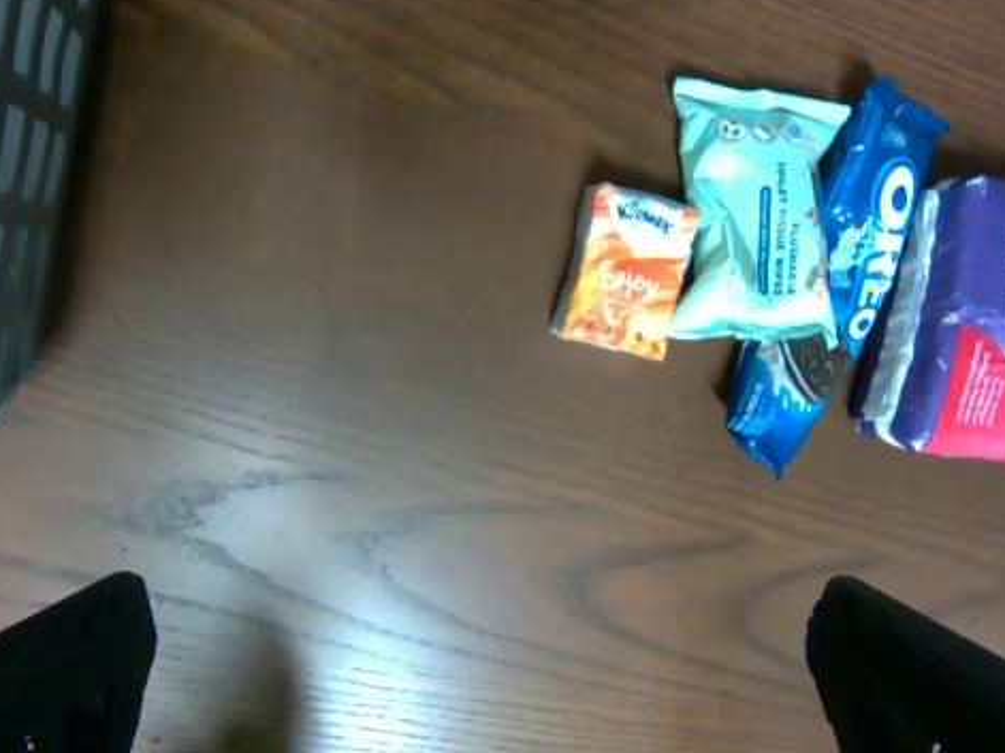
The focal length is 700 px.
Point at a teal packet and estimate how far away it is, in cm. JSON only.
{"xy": [758, 133], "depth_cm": 31.1}
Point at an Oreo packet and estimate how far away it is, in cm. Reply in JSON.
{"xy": [792, 370], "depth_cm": 33.4}
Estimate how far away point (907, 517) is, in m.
0.39
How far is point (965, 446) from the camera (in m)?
0.33
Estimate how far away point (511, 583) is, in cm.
35.6
